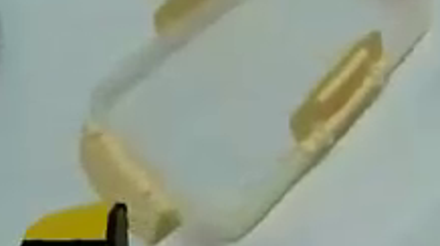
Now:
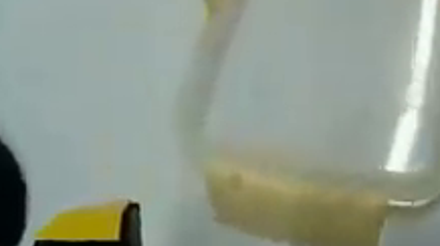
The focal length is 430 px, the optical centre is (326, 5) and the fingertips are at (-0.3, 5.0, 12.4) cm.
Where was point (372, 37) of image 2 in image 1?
[251, 107]
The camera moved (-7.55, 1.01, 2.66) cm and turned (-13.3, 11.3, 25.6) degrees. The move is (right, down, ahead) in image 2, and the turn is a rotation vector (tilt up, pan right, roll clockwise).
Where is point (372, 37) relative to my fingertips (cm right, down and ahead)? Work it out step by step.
Match in image 1: (251, 107)
Lens distortion: small
Corrected for the turn = (251, 107) rotated by (13.3, -11.3, -25.6) degrees = (197, 52)
Disparity in x = 197 − 372 = -175 px
Pixels from centre = 197 − 326 = -129 px
Depth = (focal length × move right − pixels from centre × move ahead) ÷ disparity = (430 × (-7.55) − (-129) × 2.66) ÷ (-175) = (-3246.5 − (-343.14)) ÷ (-175) = -2903.36 ÷ (-175) = 16.6 cm
Right of the camera = (x − centre x) × depth ÷ focal length = (372 − 326) × 16.6 ÷ 430 = 1.8 cm
Down from the camera = (y − centre y) × depth ÷ focal length = (37 − 5) × 16.6 ÷ 430 = 1.2 cm
From the fingertips = (right, down, depth) − fingertips = (1.8, 1.2, 16.6) − (-0.3, 5.0, 12.4) = (2.1, -3.8, 4.2) cm
Would the fingertips close on that exact spot? no
